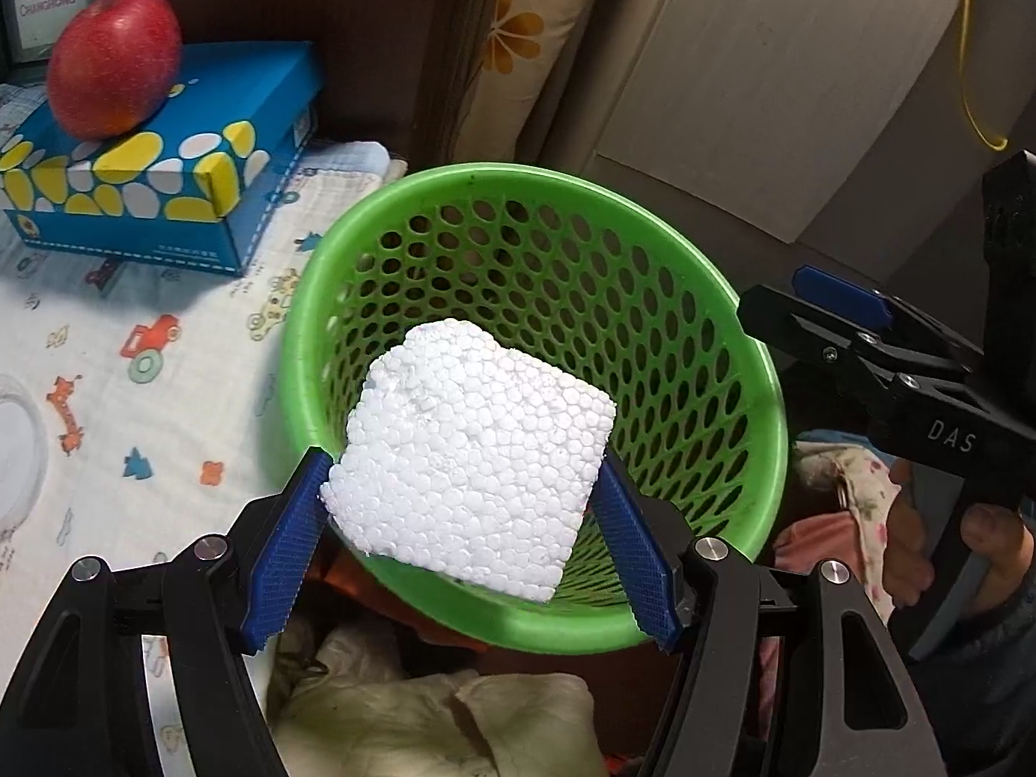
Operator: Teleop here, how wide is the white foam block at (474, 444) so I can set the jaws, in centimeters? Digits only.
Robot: 6.1
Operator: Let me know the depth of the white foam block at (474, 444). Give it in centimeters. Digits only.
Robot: 10.7
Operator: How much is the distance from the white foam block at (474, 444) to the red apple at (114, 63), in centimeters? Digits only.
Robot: 24.2
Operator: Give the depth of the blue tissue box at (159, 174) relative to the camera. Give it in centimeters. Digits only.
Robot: 17.8
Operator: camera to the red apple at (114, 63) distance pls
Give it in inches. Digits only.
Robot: 5.8
